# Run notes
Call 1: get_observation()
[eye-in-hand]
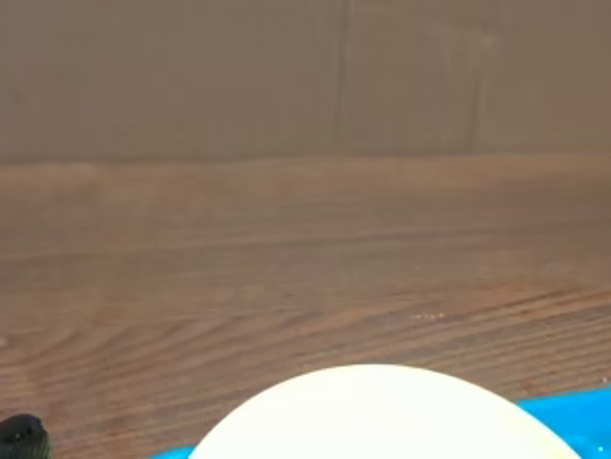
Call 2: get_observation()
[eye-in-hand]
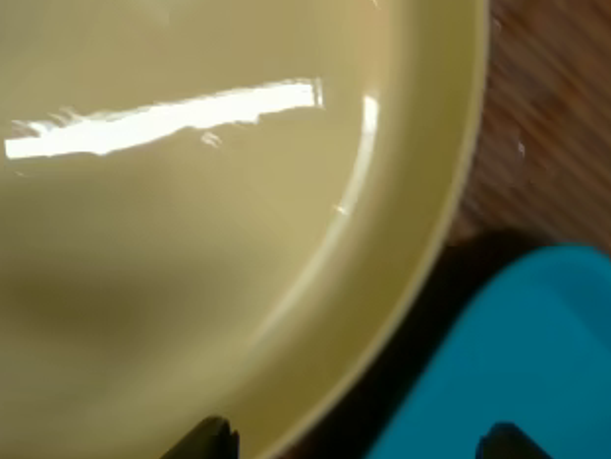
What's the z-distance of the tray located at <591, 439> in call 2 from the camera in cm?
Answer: 23 cm
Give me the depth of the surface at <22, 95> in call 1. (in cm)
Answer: 58 cm
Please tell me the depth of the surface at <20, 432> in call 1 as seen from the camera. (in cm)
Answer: 9 cm
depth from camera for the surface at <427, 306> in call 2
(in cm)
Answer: 18 cm
